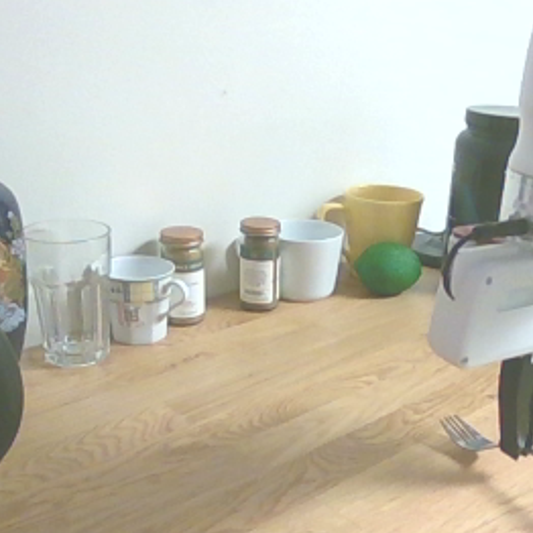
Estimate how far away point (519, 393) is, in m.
0.601
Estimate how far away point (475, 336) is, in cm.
53.4
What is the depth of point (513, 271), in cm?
52.9
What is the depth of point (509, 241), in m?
0.537
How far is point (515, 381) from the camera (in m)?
0.601
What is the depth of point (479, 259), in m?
0.519
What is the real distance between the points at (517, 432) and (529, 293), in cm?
12.3
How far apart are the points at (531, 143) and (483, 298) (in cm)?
10.7
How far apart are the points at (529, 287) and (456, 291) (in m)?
0.060
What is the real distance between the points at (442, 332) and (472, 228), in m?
0.073
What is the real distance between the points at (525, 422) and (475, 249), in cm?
16.3
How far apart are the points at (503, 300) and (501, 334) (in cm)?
2.5
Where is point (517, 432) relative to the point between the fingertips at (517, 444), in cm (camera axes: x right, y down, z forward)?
-0.5, -1.2, -2.1
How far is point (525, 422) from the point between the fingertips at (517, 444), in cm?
3.2
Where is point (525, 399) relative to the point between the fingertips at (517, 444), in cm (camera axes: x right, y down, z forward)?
-0.3, -3.8, -3.6
